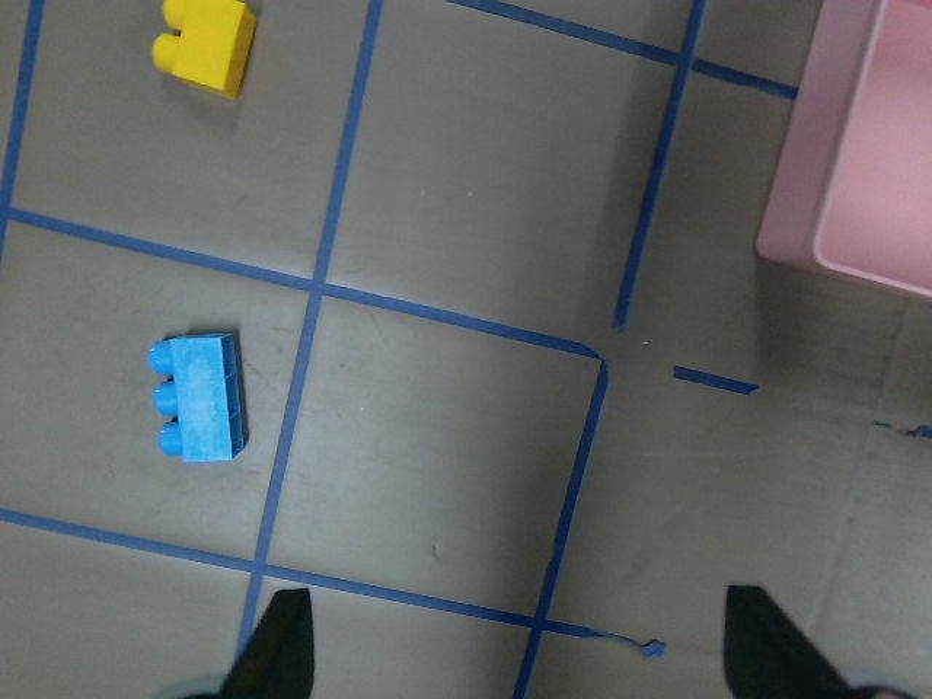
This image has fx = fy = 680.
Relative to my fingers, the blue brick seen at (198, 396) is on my left.
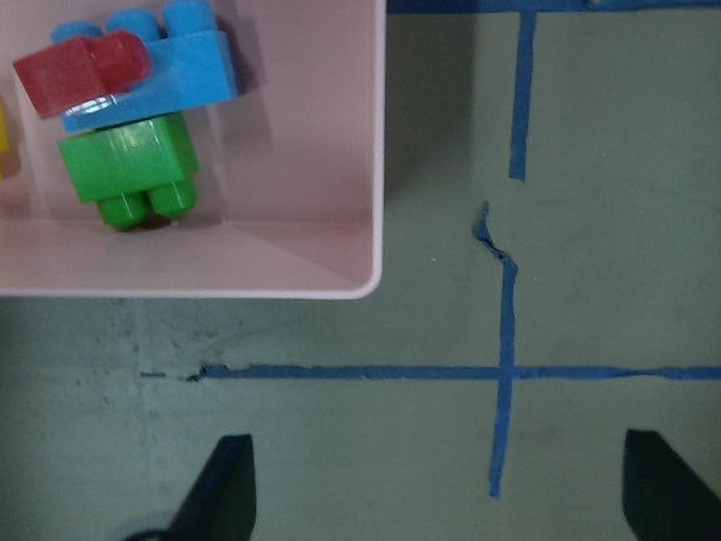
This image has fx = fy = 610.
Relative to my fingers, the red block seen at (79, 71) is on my left.
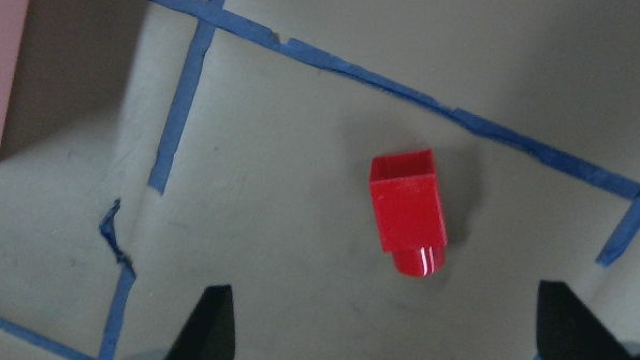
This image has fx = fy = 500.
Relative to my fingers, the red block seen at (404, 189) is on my right.
